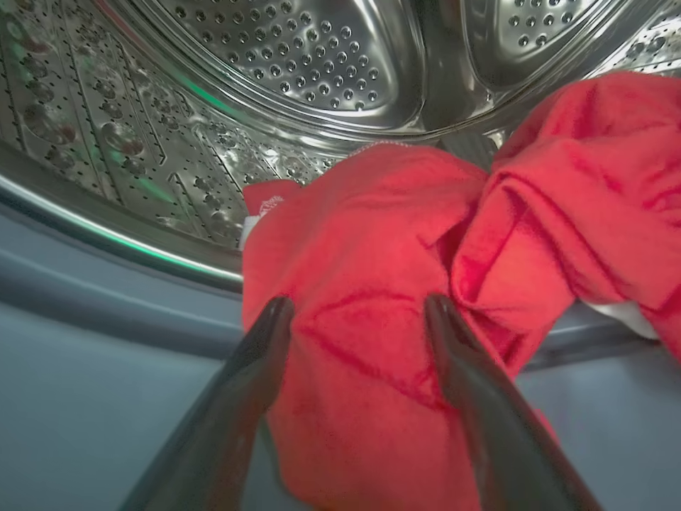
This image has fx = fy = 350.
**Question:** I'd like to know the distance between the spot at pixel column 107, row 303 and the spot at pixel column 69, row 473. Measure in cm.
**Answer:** Around 5.3 centimeters.

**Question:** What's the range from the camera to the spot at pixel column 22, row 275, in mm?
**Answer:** Around 109 millimeters.

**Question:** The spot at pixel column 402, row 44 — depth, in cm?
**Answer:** Around 29.2 centimeters.

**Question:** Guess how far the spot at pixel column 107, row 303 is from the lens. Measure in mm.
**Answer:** Around 121 millimeters.

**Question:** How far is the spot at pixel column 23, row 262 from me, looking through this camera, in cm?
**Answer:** Around 11.1 centimeters.

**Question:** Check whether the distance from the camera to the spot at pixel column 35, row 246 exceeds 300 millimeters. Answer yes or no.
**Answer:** No.

